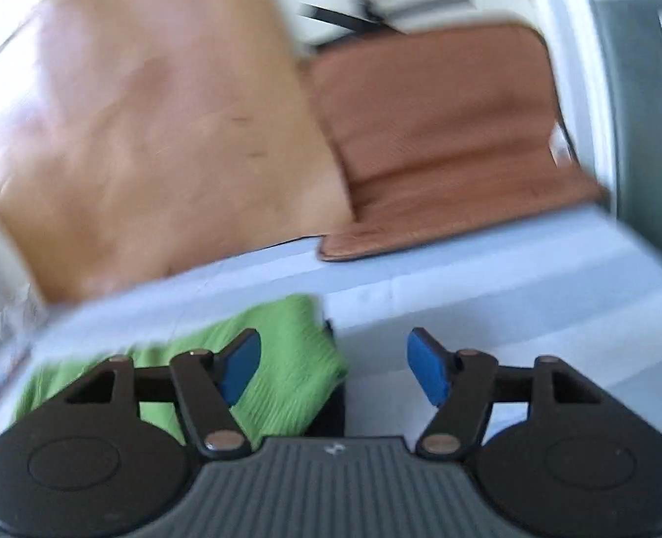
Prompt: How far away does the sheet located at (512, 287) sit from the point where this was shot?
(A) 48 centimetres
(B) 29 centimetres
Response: B

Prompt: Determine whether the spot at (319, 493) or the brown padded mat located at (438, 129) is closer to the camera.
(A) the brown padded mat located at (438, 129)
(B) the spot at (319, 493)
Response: B

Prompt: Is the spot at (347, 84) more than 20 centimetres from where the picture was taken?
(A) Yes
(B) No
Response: A

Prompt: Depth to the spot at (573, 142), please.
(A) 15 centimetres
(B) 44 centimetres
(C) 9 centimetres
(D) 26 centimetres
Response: B

